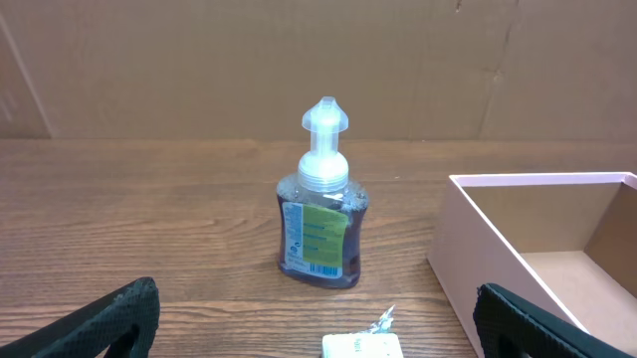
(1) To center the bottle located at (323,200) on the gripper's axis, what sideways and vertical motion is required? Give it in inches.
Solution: Right 0.2 inches and down 2.2 inches
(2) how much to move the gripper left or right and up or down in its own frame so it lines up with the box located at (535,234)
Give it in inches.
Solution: Right 9.1 inches and down 5.2 inches
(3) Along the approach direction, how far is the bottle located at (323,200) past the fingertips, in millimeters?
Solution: 156 millimeters
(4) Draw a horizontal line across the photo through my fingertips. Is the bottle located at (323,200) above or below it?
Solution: Above
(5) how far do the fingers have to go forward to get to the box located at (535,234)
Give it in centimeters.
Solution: 21.3 centimeters
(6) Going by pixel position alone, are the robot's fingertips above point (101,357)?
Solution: Yes
